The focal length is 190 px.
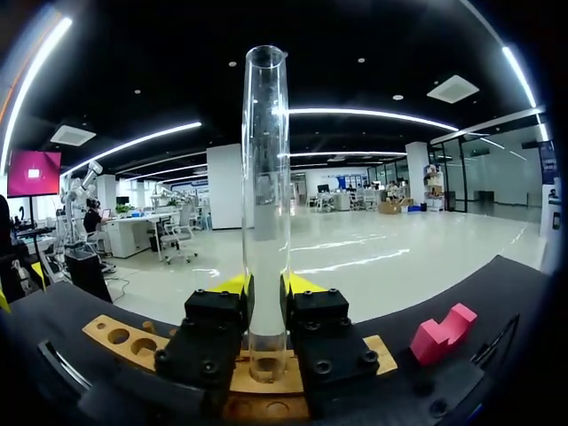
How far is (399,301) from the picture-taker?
4.062 feet

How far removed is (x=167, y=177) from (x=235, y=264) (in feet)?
13.90

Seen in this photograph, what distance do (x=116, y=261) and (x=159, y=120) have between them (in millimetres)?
2728

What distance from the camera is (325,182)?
5467 millimetres

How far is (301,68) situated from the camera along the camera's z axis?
234.9cm

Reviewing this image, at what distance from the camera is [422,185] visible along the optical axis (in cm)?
456.5

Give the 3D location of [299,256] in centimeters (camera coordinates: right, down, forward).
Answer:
(38.7, 72.4, 264.0)

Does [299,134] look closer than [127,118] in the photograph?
No

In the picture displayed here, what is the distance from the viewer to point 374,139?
4.93m

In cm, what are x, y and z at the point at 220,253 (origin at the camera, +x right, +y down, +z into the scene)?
(-88.1, 78.4, 302.3)

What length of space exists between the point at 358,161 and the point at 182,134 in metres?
5.15

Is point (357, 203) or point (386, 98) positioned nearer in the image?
point (386, 98)

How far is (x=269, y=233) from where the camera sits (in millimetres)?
83

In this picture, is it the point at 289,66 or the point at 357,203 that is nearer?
the point at 289,66

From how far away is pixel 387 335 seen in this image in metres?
0.16

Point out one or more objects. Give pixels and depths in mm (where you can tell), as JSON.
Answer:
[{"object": "pink block", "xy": [441, 333]}, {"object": "test tube", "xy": [266, 178], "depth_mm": 82}, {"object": "wooden rack", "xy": [120, 337]}]

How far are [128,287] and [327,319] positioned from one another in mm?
2446

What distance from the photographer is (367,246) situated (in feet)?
8.91
